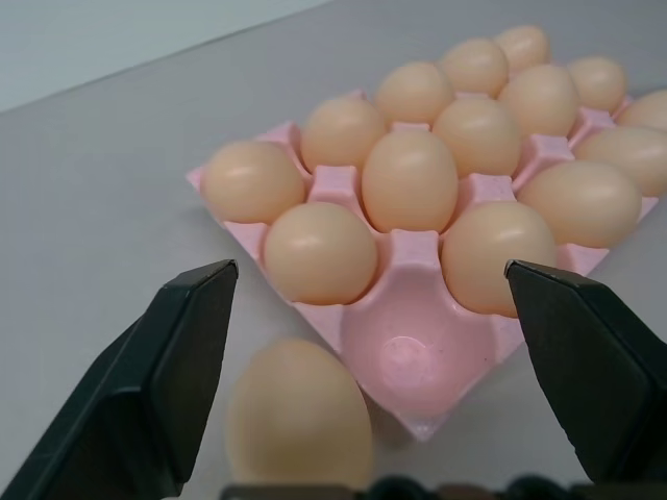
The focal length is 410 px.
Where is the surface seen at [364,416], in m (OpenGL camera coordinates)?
(0.009, -0.049, -0.123)

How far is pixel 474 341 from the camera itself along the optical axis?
0.137 m

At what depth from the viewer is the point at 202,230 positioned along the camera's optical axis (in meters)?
0.188

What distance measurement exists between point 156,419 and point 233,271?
44 mm

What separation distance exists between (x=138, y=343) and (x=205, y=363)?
1.7cm

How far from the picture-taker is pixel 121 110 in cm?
23.9

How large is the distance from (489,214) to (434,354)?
53 millimetres

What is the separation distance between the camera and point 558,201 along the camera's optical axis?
0.154 metres

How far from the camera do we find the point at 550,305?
8.5cm

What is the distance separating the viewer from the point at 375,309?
0.147 metres

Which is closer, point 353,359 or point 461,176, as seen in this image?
point 353,359

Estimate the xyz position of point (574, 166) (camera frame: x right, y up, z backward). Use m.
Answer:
(0.093, 0.034, -0.157)

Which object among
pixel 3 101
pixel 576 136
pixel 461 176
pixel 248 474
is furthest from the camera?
pixel 3 101

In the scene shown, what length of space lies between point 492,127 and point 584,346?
121 mm

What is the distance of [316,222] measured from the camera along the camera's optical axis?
137mm

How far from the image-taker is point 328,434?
0.113m

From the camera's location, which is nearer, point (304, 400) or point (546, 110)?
point (304, 400)

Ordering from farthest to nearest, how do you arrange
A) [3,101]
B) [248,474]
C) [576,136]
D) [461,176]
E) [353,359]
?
1. [3,101]
2. [576,136]
3. [461,176]
4. [353,359]
5. [248,474]

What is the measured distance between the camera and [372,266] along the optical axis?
0.478ft

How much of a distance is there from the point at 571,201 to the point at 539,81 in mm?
78

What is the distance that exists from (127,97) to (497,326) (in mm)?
244

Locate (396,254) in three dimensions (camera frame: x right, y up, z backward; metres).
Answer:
(0.022, -0.001, -0.146)

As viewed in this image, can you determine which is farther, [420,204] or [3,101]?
[3,101]
